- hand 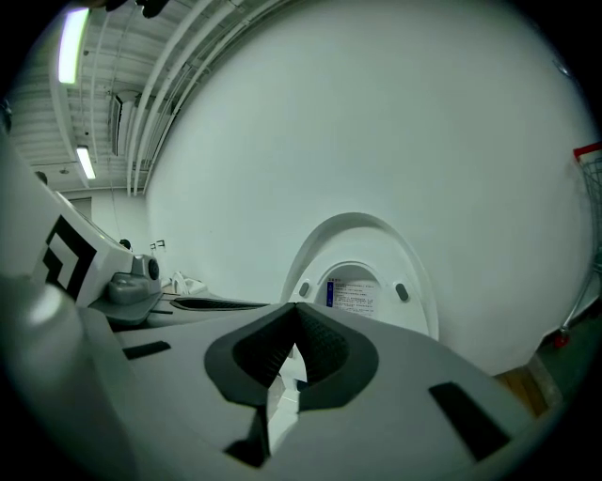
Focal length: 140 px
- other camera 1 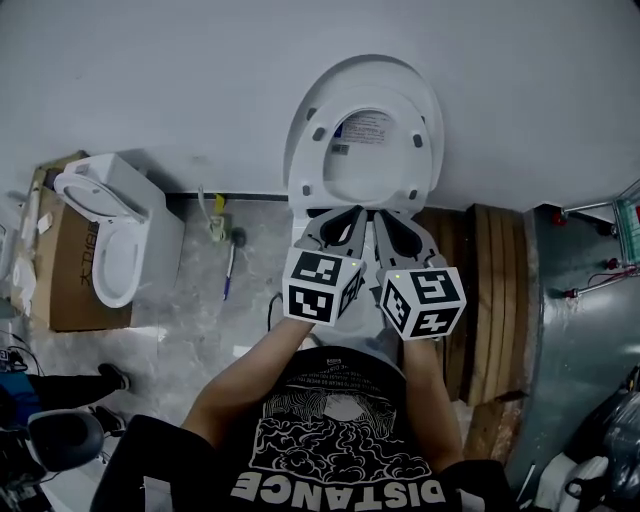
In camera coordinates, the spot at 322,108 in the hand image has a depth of 40.0 centimeters.
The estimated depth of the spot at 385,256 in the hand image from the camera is 33.6 centimeters.
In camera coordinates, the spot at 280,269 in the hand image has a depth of 55.5 centimeters.
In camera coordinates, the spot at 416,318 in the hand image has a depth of 27.0 centimeters.
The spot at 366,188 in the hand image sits 37.0 centimeters from the camera.
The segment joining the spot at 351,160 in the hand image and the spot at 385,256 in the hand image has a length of 28.9 centimeters.
